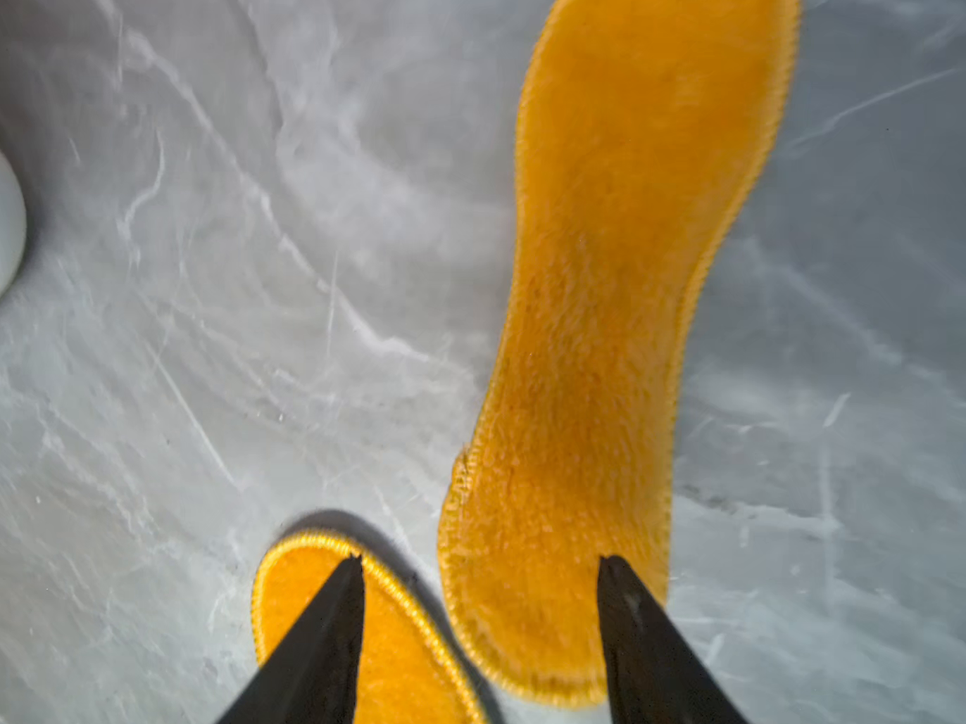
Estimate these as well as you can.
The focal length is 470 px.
The gripper should point straight at the long insole @ (638,229). How far must it move in each in-plane direction? No need to be exact.
Right 49 millimeters, up 43 millimeters
How far in the gripper's pointing direction does the long insole @ (638,229) lie beyond the fingertips? No need to be exact.
About 84 millimeters
